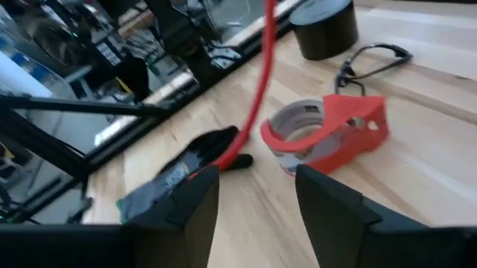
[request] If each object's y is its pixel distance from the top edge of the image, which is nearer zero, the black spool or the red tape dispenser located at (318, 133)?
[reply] the black spool
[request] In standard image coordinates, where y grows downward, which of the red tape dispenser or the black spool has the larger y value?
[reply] the red tape dispenser
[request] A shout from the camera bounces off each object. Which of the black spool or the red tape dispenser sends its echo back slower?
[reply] the black spool
